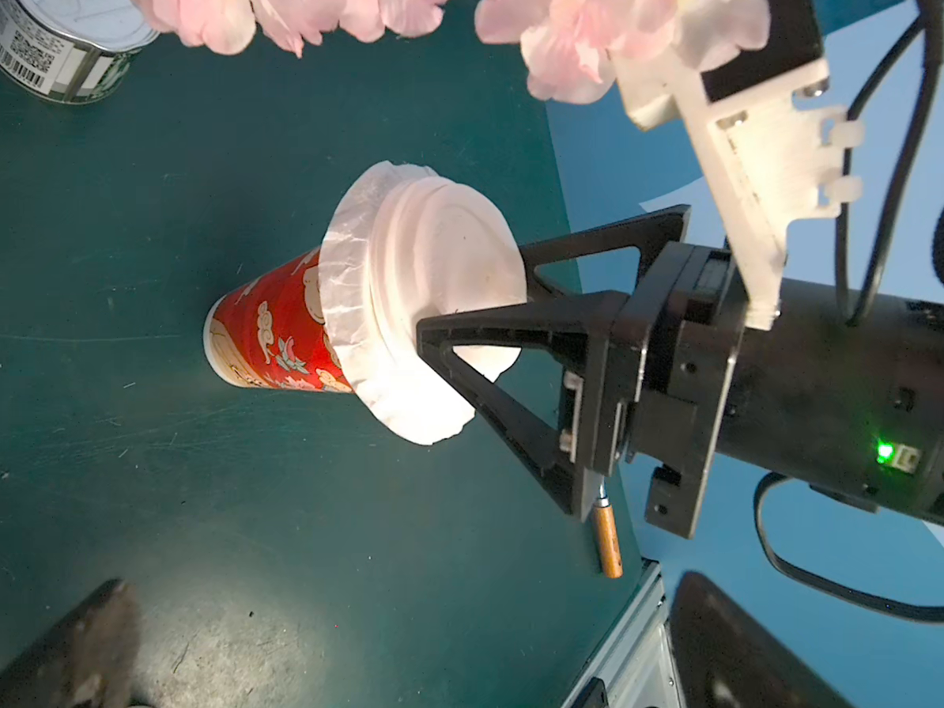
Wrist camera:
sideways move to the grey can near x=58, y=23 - 15.5 centimeters to the left
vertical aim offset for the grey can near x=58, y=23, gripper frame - 7.6 centimeters up
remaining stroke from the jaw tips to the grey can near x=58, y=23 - 19.9 centimeters
